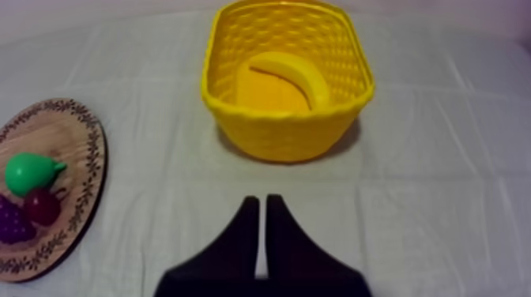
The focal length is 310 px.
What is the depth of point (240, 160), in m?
0.37
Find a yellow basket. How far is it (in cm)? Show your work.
Pixel: (284, 130)
Edge pixels: (201, 81), (374, 81)
Size in the image = 374 − 201 = 173 px
Actual size ≈ 17.7 cm
Depth = focal length × actual size ÷ size in the image = 310 × 17.7 ÷ 173 = 31.7 cm
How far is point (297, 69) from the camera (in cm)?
44.5
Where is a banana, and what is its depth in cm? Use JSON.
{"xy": [296, 74], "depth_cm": 44.1}
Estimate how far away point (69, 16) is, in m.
0.53
